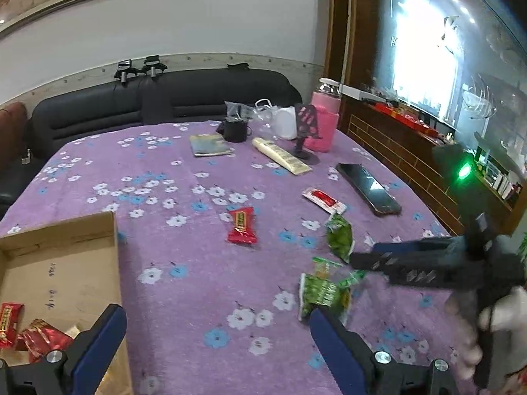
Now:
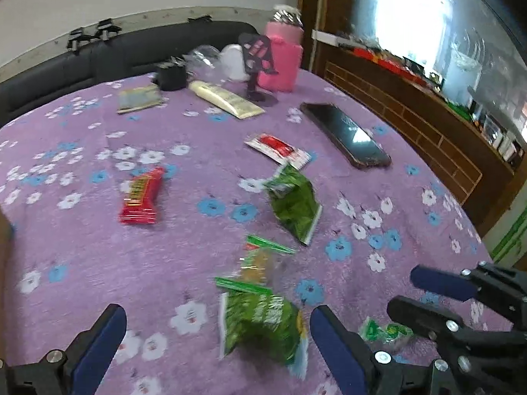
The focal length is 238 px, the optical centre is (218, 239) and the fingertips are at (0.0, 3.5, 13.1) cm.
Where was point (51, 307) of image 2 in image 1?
[179, 296]
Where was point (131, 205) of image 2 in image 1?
[238, 231]
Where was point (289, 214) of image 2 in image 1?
[336, 244]
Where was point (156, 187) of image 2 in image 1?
[249, 220]
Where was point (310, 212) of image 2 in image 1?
[349, 243]
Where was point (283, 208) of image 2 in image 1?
[333, 240]
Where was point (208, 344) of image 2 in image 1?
[297, 316]
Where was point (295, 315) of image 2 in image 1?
[341, 297]
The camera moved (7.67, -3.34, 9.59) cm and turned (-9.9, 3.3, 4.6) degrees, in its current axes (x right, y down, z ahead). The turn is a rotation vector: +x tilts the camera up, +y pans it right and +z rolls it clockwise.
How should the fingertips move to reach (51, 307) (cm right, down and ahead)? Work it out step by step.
In image 1: (179, 296)
Lens distortion: too large to triangulate
Depth by eye ≈ 14.6 cm
Right of the camera ≈ -13.0 cm
Down from the camera ≈ 5.3 cm
Offset = (right, down, depth) − fingertips = (-13.0, 5.3, 14.6) − (0.0, 3.5, 13.1) = (-13.0, 1.8, 1.5) cm
Between the fingers? no
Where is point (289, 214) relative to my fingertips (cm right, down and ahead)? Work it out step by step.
In image 1: (336, 244)
Lens distortion: too large to triangulate
Depth by eye ≈ 18.5 cm
Right of the camera ≈ 5.7 cm
Down from the camera ≈ -2.1 cm
Offset = (right, down, depth) − fingertips = (5.7, -2.1, 18.5) − (0.0, 3.5, 13.1) = (5.7, -5.6, 5.4) cm
Between the fingers? no
